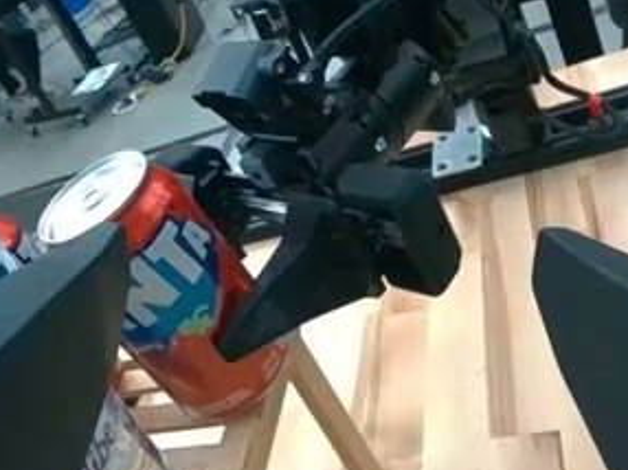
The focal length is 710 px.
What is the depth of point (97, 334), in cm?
9.2
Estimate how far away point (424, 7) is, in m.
0.401
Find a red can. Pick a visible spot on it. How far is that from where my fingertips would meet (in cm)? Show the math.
Where the fingertips would meet: pixel (333, 255), depth ≈ 11.0 cm
Red can: pixel (189, 280), depth ≈ 30.0 cm
Ahead = object depth - fingertip depth = 30.0 - 11.0 = 19.0 cm
Right of the fingertips ≈ -4.3 cm
Down from the fingertips ≈ 4.4 cm
Distance = √(ahead² + right² + down²) = √(19.0² + (-4.3)² + 4.4²) = 20.0 cm
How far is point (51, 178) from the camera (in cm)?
371.5
